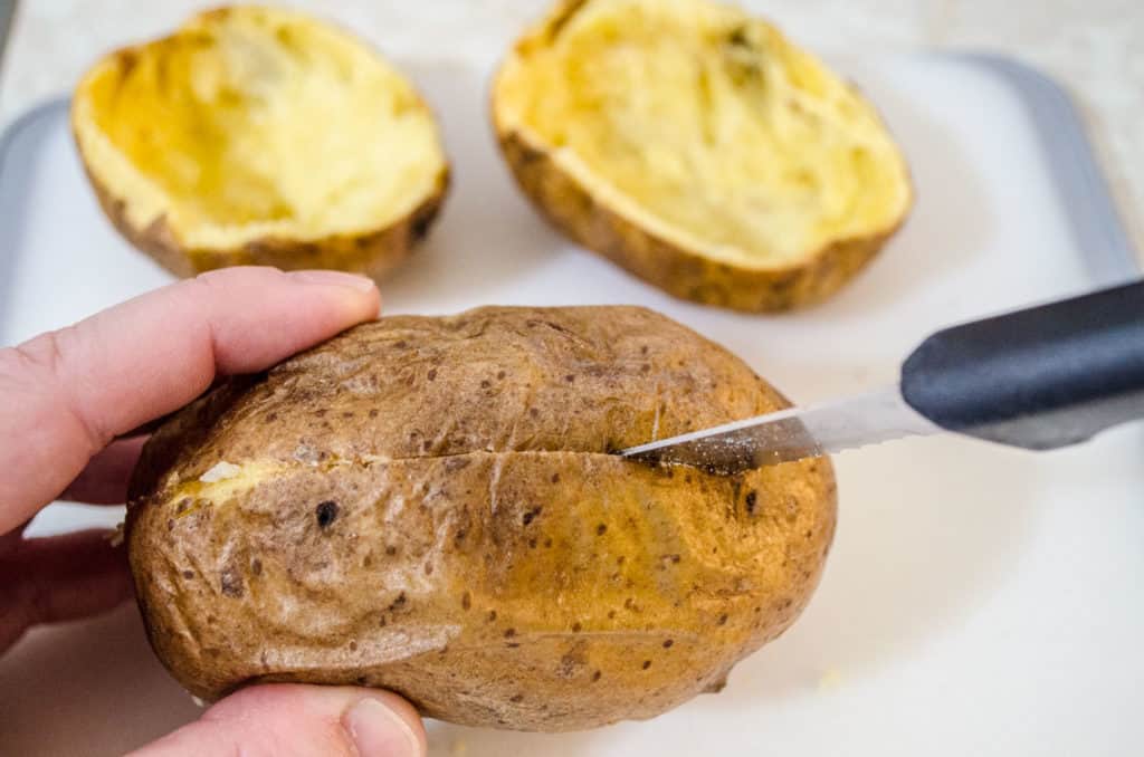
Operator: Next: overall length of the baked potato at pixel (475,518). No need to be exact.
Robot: ~11 centimeters
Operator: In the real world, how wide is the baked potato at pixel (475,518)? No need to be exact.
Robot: ~6 centimeters
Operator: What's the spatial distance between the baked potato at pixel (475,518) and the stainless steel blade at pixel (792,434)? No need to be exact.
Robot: ~5 centimeters
